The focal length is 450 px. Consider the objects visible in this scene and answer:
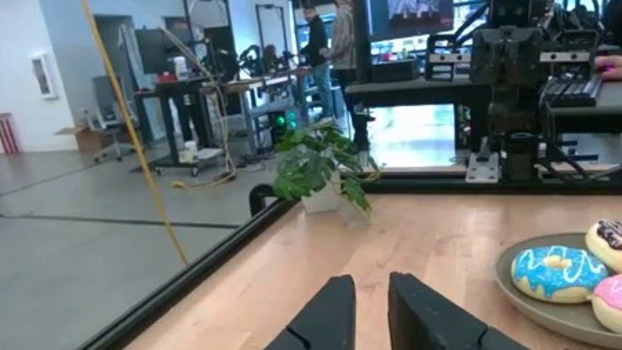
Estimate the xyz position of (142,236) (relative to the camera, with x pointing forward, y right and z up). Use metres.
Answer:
(2.825, -1.060, -0.390)

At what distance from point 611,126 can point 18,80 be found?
214.76 inches

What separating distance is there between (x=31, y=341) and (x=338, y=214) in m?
1.77

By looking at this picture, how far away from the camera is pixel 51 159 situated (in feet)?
17.24

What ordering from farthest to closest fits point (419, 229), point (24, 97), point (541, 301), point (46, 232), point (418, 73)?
point (24, 97)
point (46, 232)
point (418, 73)
point (419, 229)
point (541, 301)

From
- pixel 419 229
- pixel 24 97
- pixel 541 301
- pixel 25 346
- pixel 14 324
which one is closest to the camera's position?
pixel 541 301

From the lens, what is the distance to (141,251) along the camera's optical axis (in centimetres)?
260.5

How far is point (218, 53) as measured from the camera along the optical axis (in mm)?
4163

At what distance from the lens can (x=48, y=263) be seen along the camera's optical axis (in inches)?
101.91

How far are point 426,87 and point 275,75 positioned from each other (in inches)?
127.45

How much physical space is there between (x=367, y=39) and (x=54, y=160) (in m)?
5.03

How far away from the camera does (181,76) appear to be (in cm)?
405.5

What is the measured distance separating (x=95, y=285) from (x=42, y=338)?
42.1 centimetres

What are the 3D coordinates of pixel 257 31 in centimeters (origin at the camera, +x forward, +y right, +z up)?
(495.3, -57.6, 154.6)

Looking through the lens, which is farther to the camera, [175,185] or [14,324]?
[175,185]

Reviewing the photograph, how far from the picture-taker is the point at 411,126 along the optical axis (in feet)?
10.46

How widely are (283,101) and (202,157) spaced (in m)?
0.93

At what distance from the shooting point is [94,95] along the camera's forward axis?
16.459ft

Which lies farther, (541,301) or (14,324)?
(14,324)

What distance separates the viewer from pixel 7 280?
2.43m

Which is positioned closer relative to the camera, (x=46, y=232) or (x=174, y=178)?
(x=46, y=232)

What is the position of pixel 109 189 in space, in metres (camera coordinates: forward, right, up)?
(3.902, -1.737, -0.130)

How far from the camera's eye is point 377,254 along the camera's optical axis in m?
0.55
